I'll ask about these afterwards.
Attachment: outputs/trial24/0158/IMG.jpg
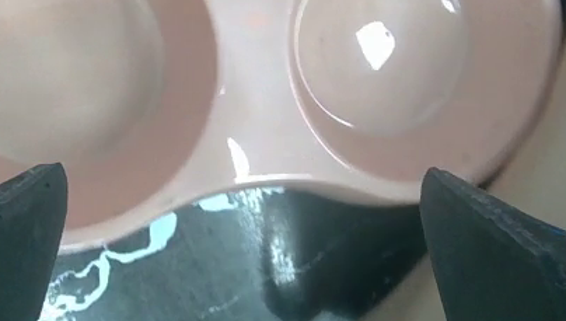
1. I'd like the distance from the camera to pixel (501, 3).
It's roughly 0.288 meters from the lens.
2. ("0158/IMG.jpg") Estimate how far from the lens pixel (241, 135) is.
The depth is 0.239 meters.
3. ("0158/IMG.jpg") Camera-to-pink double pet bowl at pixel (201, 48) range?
0.239 meters.
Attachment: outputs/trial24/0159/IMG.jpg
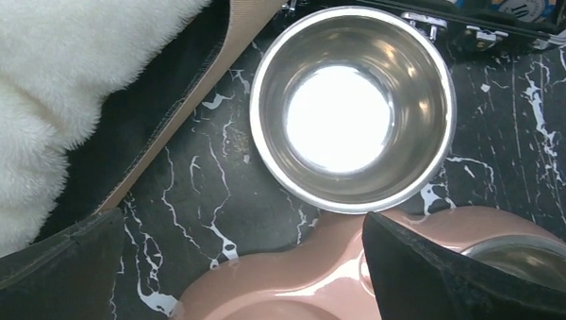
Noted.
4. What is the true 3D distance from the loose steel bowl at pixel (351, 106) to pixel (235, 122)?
~0.087 meters
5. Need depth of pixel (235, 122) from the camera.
Its depth is about 0.302 meters.
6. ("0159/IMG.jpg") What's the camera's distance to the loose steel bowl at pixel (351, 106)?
Roughly 0.310 meters.
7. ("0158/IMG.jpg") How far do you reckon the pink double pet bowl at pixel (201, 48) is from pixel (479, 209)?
Roughly 0.150 meters.
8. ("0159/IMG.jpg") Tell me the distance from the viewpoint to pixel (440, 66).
Somewhere near 0.275 meters.
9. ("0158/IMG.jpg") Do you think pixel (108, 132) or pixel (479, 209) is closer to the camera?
Pixel (479, 209).
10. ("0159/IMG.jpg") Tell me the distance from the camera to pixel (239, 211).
The depth is 0.298 meters.
